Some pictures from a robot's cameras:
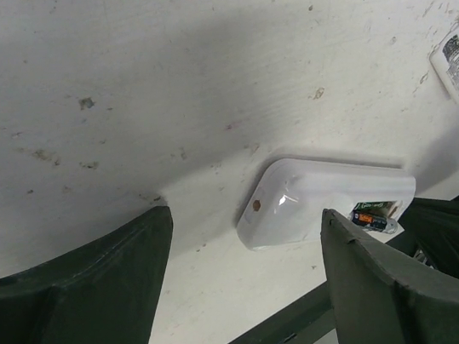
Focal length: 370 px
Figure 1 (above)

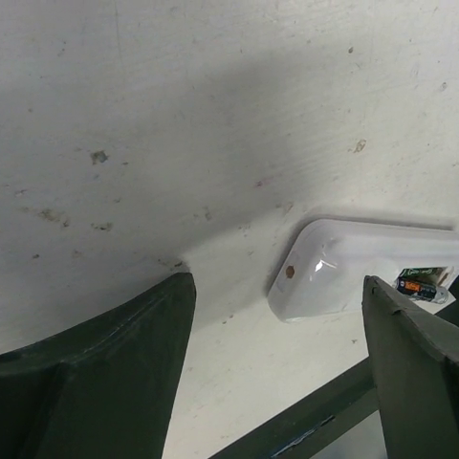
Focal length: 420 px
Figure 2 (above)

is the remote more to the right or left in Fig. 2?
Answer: right
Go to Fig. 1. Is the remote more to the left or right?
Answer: right
